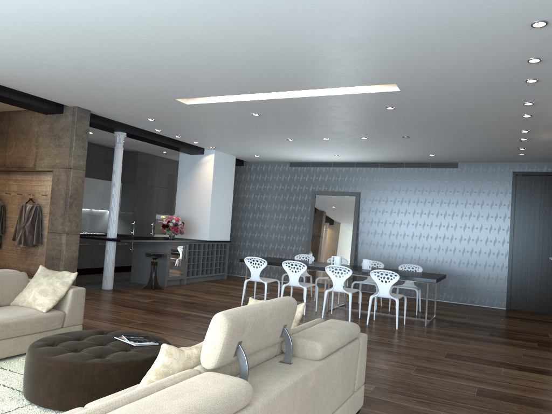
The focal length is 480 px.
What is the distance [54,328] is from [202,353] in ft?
10.1

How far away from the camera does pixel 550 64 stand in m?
4.37

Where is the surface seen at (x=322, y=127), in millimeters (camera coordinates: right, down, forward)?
(743, -1283, 7711)

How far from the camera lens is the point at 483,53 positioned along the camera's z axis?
423 cm

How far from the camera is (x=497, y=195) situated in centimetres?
990

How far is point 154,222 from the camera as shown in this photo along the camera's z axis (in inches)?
494

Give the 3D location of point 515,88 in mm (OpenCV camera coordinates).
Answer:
(2553, -1269, 5106)

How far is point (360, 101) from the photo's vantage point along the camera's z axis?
6013mm

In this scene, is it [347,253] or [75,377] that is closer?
[75,377]

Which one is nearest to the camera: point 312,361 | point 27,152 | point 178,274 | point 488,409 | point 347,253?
point 312,361

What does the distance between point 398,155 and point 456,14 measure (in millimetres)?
6507

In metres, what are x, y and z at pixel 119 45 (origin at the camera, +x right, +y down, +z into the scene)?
(-1.51, -1.57, 4.62)

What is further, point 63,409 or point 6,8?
point 6,8

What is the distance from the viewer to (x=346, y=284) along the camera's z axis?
8.81 meters

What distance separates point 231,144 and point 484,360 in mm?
6363

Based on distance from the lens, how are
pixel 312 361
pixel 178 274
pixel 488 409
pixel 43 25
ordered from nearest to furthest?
1. pixel 312 361
2. pixel 488 409
3. pixel 43 25
4. pixel 178 274

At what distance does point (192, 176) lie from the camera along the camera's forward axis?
11.1 metres

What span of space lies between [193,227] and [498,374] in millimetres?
7485

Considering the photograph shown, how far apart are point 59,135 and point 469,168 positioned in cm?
799

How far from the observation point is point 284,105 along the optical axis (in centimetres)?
648

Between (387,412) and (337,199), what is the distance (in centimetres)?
797

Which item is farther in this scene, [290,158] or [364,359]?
[290,158]

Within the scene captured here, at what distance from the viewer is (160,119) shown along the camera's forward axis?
7.94 m
